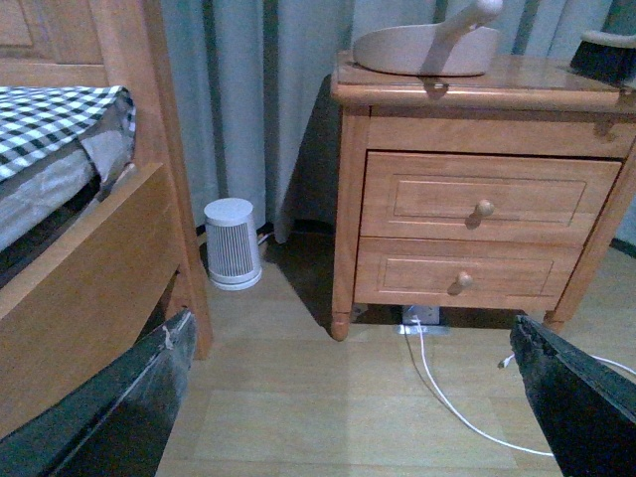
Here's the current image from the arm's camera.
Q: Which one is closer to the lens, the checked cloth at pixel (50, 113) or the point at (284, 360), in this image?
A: The checked cloth at pixel (50, 113) is in front.
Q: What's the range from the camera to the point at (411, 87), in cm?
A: That's 54 cm.
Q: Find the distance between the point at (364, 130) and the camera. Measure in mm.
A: 579 mm.
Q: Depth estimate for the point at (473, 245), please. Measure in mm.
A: About 681 mm from the camera.
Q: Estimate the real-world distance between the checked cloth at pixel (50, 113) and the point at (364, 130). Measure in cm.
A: It's about 39 cm.
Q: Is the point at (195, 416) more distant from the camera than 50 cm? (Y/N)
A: Y
